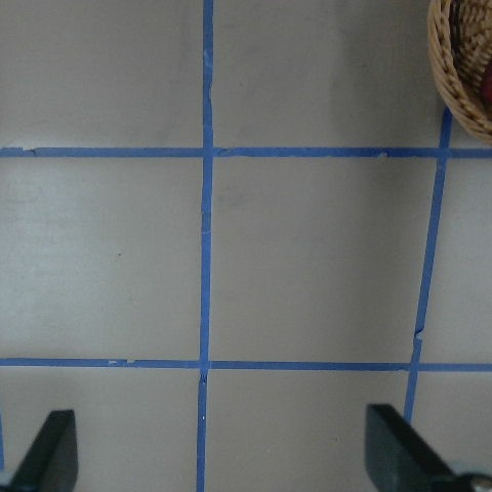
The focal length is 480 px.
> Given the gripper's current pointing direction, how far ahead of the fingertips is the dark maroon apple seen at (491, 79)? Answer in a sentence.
Measured along the approach axis, the fingertips are short of the dark maroon apple seen at (491, 79) by 27.7 cm.
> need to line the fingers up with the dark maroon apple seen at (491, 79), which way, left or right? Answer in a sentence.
From the hand's current position, the dark maroon apple seen at (491, 79) is to the right.
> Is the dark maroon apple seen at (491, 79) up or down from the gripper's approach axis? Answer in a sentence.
In the gripper frame, pointing straight at the dark maroon apple seen at (491, 79) requires the gripper to move up.
